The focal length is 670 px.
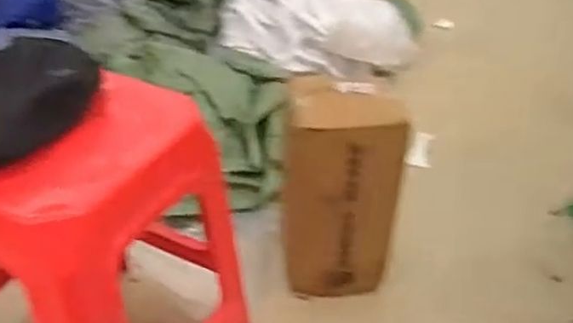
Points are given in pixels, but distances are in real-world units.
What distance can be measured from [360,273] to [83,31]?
113.5cm

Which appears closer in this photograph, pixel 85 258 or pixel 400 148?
pixel 85 258

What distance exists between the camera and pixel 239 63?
180.1cm

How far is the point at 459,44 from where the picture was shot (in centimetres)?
227.8

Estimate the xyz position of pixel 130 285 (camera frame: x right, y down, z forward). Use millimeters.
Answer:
(-304, 240, 1266)

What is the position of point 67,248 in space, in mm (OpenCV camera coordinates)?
(-232, 92, 686)

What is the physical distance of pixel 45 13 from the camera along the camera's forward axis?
5.808 feet

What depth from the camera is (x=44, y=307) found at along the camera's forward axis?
0.704 metres

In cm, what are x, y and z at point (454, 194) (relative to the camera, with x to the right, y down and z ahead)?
(40.7, 8.6, 169.0)

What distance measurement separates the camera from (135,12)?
1954mm

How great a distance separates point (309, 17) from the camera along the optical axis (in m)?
1.807

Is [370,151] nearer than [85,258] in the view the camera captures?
No

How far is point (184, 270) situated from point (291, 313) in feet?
0.719

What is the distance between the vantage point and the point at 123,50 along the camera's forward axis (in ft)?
6.058

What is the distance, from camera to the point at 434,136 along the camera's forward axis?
1.776m

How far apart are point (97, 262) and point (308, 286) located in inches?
23.48

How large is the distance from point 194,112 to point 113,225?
19.8 cm

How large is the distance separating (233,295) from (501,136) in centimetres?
90.1

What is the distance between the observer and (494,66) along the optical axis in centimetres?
212.2

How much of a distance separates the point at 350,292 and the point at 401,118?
338mm
